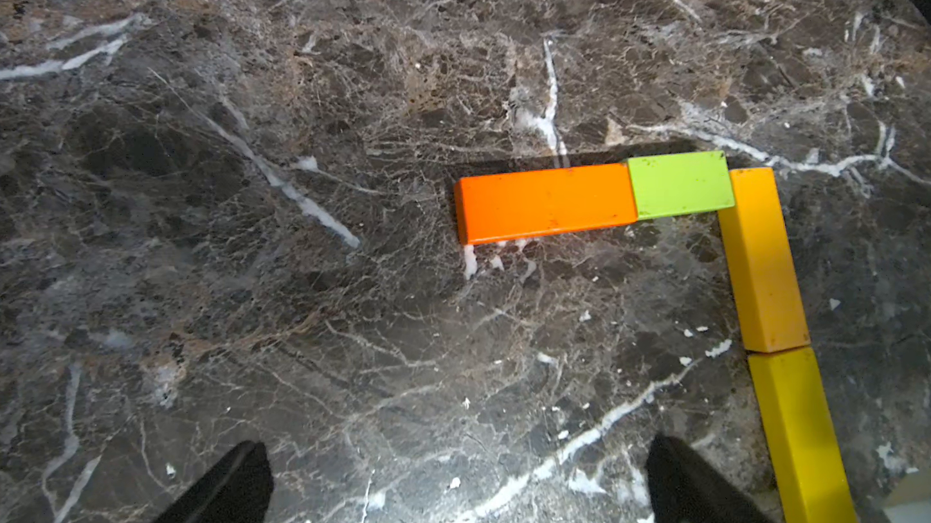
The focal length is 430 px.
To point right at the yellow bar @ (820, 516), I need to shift 0.18 metres to the right and 0.13 metres down.
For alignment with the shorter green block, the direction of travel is right.
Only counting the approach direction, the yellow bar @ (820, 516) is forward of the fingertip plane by 0.06 metres.
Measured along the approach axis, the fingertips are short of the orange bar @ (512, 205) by 0.12 metres.
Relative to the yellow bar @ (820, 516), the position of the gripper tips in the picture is higher.
